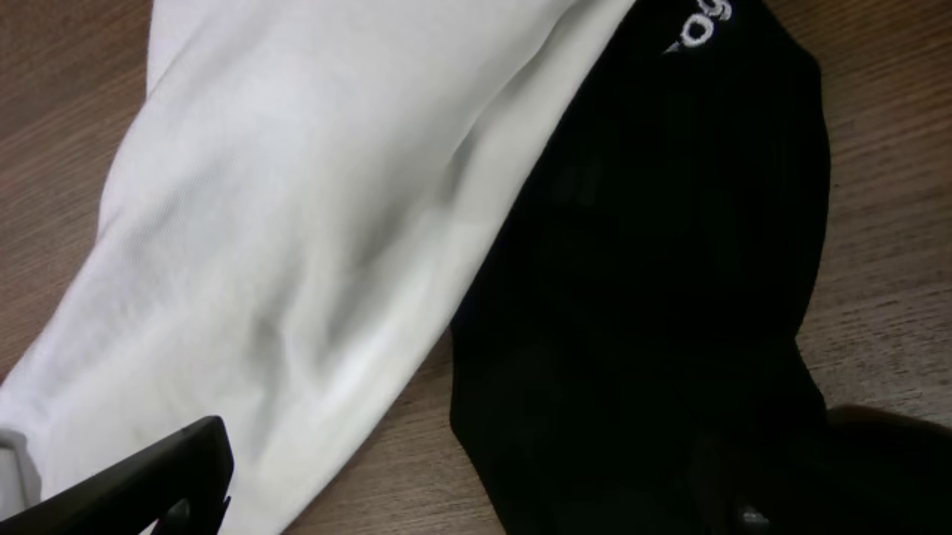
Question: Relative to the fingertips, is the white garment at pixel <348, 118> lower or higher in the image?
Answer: higher

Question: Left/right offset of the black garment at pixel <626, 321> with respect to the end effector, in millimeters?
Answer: 54 mm to the right

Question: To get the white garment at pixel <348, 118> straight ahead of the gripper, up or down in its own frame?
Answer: up

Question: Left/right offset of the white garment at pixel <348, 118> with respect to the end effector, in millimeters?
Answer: 43 mm to the left

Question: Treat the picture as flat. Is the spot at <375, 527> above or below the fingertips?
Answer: below

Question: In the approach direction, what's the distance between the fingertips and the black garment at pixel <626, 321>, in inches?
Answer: 2.9 in

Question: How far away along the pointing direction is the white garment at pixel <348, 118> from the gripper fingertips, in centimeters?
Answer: 10.2 cm

